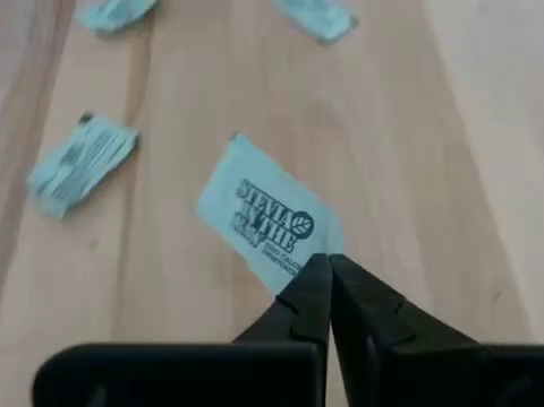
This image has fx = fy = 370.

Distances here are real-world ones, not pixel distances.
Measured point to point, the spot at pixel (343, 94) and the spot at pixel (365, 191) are 0.066 meters apart.
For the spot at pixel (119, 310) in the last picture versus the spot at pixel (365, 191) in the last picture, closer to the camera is the spot at pixel (119, 310) in the last picture.
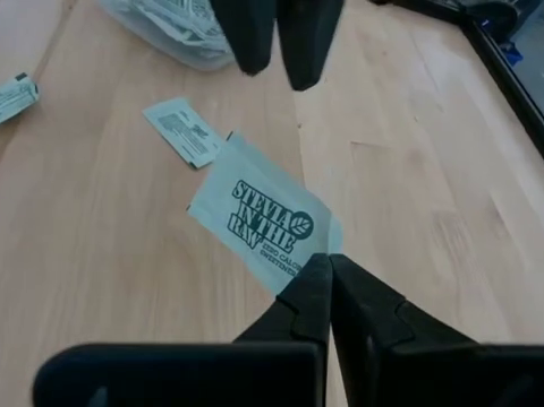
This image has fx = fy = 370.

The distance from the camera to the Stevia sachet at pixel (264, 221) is 0.125 meters.
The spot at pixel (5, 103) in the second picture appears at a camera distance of 0.228 meters.
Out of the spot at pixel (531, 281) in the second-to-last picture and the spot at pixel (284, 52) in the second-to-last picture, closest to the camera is the spot at pixel (531, 281) in the second-to-last picture.
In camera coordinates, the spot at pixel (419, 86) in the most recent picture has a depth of 0.408 meters.
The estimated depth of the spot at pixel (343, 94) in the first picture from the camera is 0.219 meters.
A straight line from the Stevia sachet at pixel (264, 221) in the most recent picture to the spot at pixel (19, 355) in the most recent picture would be 0.129 meters long.
